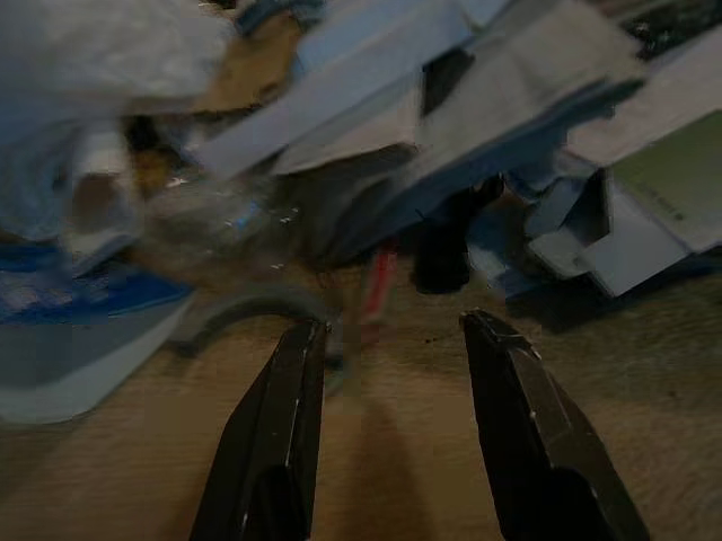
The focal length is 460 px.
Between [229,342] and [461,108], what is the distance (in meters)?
0.130

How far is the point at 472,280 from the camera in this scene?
0.609 feet

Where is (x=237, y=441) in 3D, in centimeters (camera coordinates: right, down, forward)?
(-2.0, 2.7, 7.2)

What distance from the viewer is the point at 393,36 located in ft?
0.563

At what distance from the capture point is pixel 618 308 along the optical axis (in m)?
0.163

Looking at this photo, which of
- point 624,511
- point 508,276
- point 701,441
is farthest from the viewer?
point 508,276

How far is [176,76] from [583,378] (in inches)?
7.97

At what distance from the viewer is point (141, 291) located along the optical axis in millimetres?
201

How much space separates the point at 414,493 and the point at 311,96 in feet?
0.449

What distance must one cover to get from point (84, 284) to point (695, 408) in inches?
9.02

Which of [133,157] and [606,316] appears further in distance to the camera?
[133,157]

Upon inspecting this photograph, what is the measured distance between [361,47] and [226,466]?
153 mm

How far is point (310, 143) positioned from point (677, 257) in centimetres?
12.8

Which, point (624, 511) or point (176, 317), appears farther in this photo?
point (176, 317)

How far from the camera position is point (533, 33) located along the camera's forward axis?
0.523 ft

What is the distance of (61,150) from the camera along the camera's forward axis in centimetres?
20.3

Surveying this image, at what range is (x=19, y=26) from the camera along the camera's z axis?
0.167m

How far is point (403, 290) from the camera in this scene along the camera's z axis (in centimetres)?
19.0

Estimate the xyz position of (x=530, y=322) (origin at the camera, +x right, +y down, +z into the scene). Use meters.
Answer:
(0.059, 0.020, 0.168)

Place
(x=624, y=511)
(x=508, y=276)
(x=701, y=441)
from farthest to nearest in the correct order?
1. (x=508, y=276)
2. (x=701, y=441)
3. (x=624, y=511)

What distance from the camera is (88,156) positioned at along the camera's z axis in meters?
0.187

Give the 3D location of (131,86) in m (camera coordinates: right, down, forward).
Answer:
(-0.100, -0.078, 0.197)

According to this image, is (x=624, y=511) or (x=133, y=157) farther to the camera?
(x=133, y=157)
